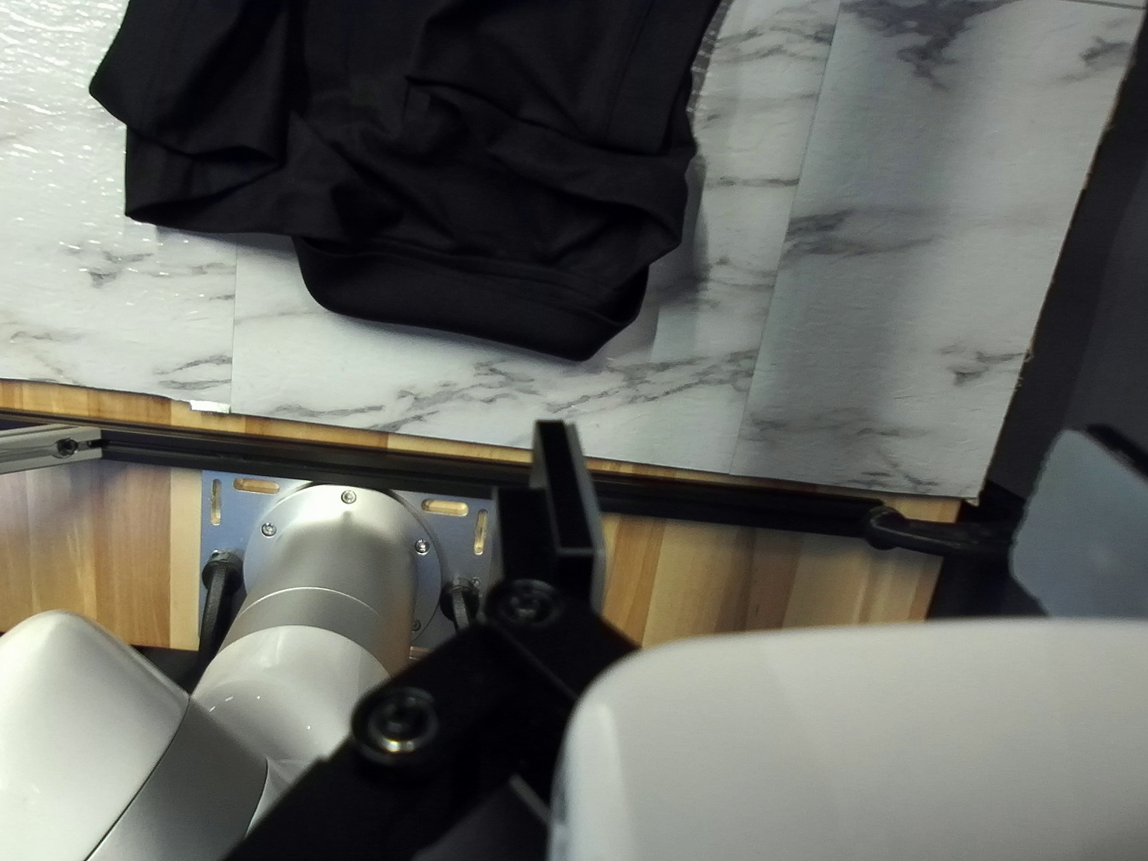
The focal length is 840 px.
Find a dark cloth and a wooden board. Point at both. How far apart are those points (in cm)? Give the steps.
Dark cloth: at (438, 135), depth ≈ 44.0 cm
Wooden board: at (76, 539), depth ≈ 54.4 cm
Difference in the image plane ≈ 32.6 cm
Depth difference = 54.4 − 44.0 = 10.4 cm
Distance = √(difference in the image plane² + depth difference²) = √(32.6² + 10.4²) = 34.2 cm
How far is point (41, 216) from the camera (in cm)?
47.6
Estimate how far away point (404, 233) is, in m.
0.46
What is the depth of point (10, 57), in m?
0.45
